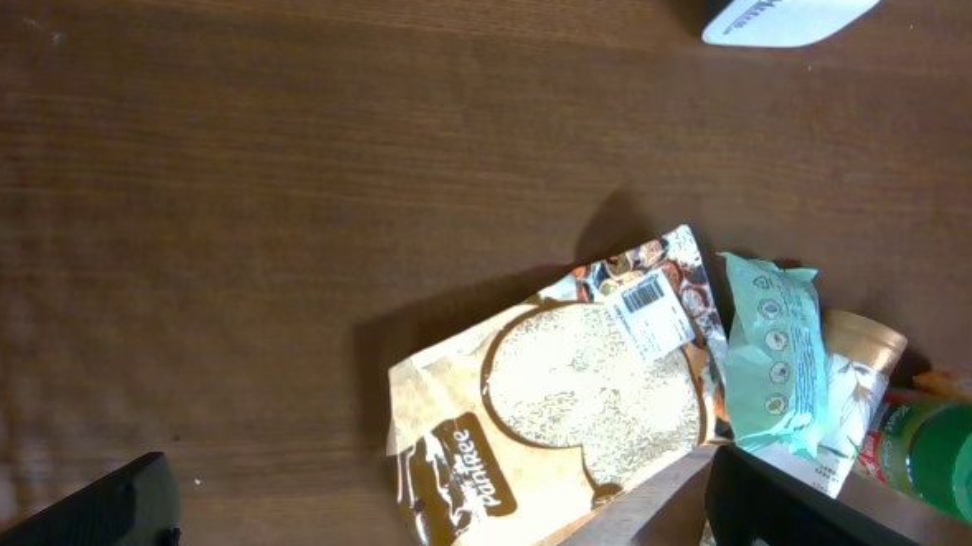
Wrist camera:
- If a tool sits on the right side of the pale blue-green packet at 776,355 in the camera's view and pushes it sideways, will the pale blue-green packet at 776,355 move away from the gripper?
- No.
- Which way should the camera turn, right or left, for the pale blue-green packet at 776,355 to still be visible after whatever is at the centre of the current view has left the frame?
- Right.
